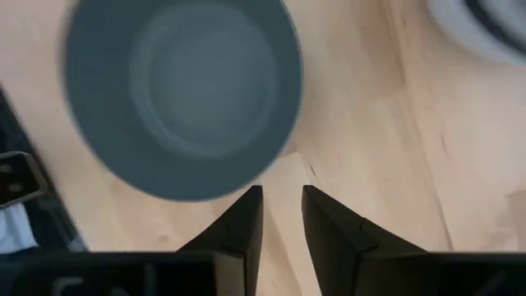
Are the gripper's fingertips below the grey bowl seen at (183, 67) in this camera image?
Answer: yes
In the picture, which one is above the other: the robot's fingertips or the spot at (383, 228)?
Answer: the robot's fingertips
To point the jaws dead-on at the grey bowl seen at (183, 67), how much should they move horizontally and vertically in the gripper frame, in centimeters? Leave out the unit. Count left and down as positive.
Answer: [7.6, -4.2]
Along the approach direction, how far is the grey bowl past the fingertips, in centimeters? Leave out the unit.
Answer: 13.5
